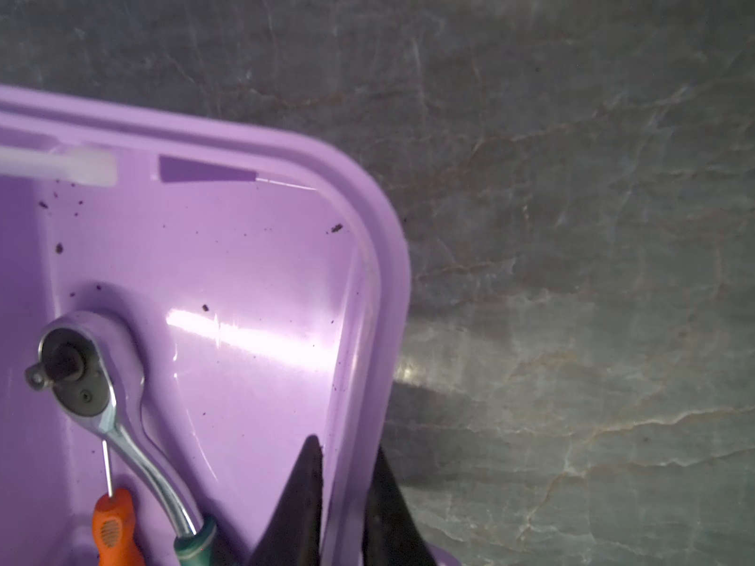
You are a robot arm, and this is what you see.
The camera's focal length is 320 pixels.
<question>Is the handle at pixel [113, 513] left or right of the gripper, and by how much (cm)?</question>
<answer>left by 11.5</answer>
<question>which way in the cam pic up or down so the jaws face the handle at pixel [113, 513]</question>
<answer>down</answer>
<question>how far forward must the claw go to be level with the handle at pixel [113, 513]
I need it in cm. Leave out the unit.</question>
<answer>3.1</answer>
